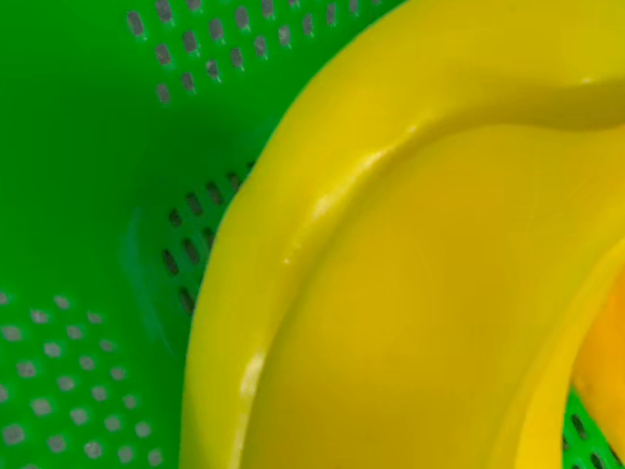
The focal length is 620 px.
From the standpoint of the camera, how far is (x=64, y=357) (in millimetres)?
129

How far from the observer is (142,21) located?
143 mm

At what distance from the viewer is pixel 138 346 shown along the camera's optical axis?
0.514 feet

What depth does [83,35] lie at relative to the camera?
137 millimetres

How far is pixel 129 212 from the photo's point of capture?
17.2 centimetres

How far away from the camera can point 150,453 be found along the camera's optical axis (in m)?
0.136

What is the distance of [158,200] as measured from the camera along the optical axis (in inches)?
6.99

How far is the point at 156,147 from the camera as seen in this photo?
0.169m

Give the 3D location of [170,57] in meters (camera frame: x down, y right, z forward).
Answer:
(-0.038, -0.033, 0.154)

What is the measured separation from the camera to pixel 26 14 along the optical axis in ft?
0.408

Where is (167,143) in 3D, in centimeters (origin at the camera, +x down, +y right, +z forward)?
(-2.2, -3.8, 17.1)

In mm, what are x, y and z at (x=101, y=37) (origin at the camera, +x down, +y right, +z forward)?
(-38, -45, 139)
